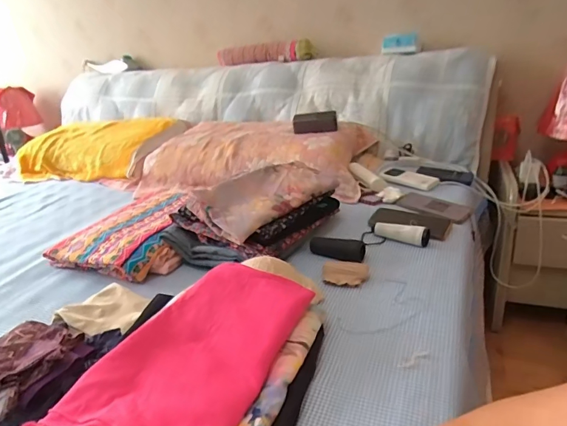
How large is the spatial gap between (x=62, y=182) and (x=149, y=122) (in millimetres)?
355

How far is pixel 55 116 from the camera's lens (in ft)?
7.04

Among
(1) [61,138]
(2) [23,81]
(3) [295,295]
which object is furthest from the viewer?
(2) [23,81]

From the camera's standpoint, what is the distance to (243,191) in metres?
0.81

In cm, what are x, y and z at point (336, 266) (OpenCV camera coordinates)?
(9.5, 9.5, 71.7)

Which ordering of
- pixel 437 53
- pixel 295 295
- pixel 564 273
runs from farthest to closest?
pixel 437 53, pixel 564 273, pixel 295 295

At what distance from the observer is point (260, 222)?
731mm

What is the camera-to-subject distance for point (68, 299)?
2.302ft

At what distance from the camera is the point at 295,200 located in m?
0.79

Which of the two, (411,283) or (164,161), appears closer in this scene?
(411,283)

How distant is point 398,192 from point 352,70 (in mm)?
532

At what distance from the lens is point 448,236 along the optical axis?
828 millimetres

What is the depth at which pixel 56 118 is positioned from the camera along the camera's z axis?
2.15m

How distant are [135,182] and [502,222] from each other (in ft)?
3.52

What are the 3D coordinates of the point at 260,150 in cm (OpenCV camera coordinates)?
(-6.7, -17.8, 114.1)

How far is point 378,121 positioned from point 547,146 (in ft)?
1.81

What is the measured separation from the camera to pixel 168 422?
15.98 inches

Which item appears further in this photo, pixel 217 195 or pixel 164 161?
pixel 164 161

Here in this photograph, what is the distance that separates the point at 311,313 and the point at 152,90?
1.38 metres

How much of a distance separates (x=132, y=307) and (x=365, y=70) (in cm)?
105.9

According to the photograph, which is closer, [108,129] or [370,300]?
[370,300]

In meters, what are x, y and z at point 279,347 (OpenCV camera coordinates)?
(-0.005, 0.176, 0.523)

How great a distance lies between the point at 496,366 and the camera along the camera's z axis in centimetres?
111.9
